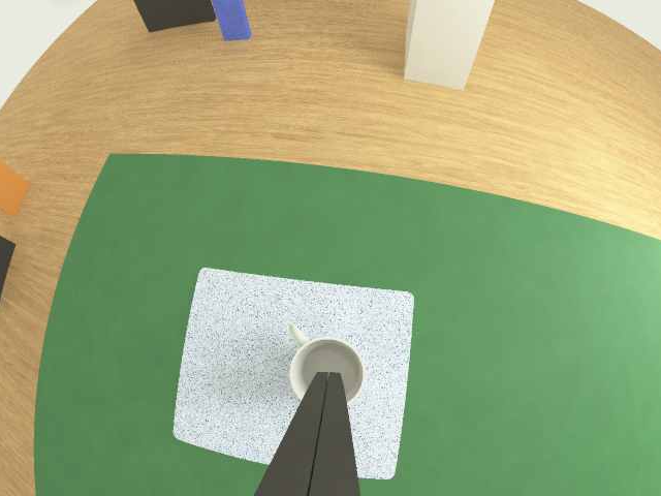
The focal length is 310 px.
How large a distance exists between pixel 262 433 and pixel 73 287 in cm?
48.6

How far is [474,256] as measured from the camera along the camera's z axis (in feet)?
1.592

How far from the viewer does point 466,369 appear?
42.3 cm

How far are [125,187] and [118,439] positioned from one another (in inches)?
20.06

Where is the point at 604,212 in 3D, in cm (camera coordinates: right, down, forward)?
(145.4, -19.0, 119.6)

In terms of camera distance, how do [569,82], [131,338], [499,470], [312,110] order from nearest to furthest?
[499,470] < [131,338] < [312,110] < [569,82]

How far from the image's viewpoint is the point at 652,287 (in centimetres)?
43.5

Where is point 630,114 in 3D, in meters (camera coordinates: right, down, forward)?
(2.369, -1.065, 1.478)

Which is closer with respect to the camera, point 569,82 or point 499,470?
point 499,470

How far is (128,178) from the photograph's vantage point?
57.9cm

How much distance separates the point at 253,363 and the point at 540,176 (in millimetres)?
1525

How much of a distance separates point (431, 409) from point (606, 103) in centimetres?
257.3

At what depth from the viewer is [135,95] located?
162.4 cm

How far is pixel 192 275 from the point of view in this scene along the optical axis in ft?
1.625

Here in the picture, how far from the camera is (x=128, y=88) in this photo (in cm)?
166.8

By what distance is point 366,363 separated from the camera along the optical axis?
435 mm

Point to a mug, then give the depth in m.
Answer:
[325,362], 0.434 m

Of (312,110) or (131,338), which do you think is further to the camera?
(312,110)
